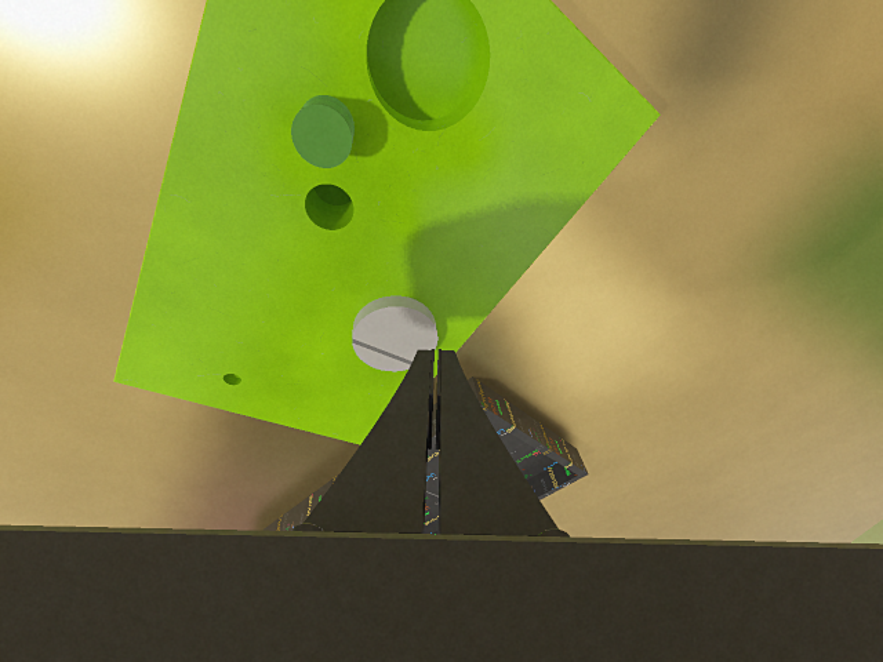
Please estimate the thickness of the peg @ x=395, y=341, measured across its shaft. 3.7 cm
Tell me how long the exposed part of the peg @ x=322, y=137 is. 1.6 cm
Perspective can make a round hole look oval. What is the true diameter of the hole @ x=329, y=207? 1.7 cm
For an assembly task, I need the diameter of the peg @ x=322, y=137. 1.6 cm
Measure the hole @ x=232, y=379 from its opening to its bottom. 0.5 cm
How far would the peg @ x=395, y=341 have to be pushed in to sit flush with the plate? 0.8 cm
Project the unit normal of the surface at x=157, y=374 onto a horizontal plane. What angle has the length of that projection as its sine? 0 deg
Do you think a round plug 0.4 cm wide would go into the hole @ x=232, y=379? yep
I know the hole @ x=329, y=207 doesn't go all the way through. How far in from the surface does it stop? 2.4 cm
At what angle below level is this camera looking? 50 deg
